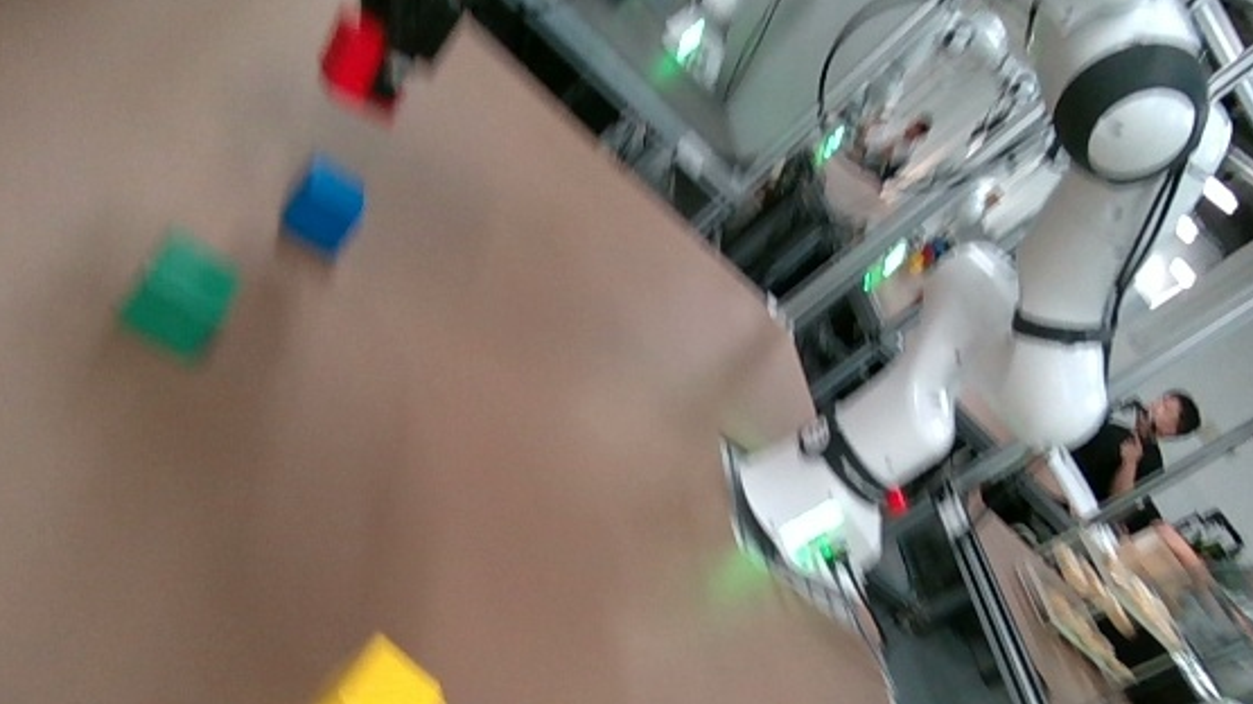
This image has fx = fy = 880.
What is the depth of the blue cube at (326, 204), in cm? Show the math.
Physical span ≈ 6.9 cm
Opposite edges: (304, 242), (346, 172)
Apparent span = √((346 − 304)² + (242 − 172)²) = 82 px
Distance = focal length × physical span / apparent span = 880 × 6.9 / 82 = 74.0 cm
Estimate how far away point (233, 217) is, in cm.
69.8
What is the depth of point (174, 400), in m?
0.550
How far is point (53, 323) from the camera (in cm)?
51.7
